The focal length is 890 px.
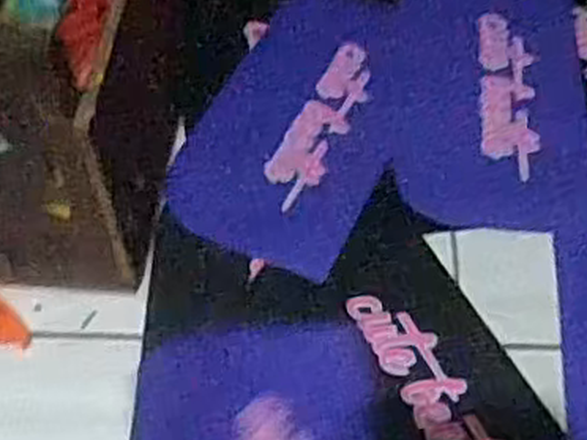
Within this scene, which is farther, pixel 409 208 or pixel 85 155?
pixel 409 208

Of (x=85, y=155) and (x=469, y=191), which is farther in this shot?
(x=469, y=191)

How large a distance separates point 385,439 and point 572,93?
1.121 feet

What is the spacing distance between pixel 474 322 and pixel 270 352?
0.471 feet

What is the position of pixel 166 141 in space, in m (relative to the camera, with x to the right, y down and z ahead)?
(-0.101, -0.063, 0.703)

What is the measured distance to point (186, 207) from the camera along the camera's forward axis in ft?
2.178

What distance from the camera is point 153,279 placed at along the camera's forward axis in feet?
2.066

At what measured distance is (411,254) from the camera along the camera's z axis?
646 millimetres

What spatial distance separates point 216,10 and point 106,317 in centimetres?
31.0

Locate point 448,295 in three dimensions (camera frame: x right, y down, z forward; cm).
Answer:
(10.9, 5.3, 62.8)

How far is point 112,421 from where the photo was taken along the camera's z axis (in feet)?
1.862

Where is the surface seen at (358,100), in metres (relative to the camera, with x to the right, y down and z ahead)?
(0.053, -0.098, 0.729)

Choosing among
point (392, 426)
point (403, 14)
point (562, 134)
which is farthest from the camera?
point (403, 14)

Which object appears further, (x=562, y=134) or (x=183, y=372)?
(x=562, y=134)

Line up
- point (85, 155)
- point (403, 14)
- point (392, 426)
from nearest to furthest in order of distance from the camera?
point (85, 155) → point (392, 426) → point (403, 14)

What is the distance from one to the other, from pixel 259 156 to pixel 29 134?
237 mm

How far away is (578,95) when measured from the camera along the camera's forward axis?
2.401ft

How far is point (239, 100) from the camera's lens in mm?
732

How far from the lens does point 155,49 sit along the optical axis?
0.745 metres

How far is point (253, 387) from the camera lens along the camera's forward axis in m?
0.572

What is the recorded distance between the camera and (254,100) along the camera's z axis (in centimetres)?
73.3

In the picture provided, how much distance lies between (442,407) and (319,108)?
27.1 cm

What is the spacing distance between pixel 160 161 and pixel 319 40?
187mm
